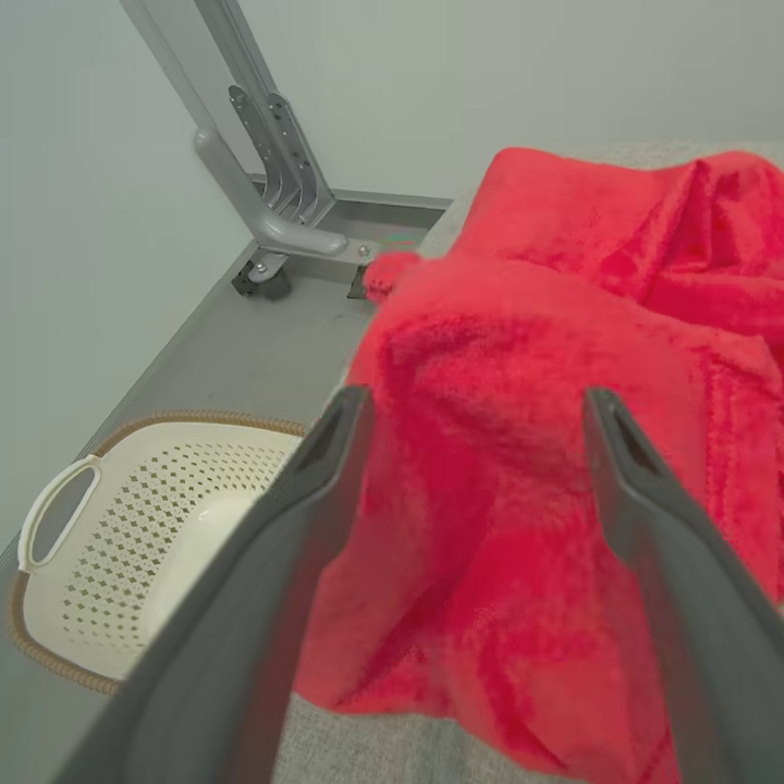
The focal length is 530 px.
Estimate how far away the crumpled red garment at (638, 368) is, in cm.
19.1
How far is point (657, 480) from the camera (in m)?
0.086
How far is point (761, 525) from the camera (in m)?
0.121
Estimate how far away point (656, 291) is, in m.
0.195
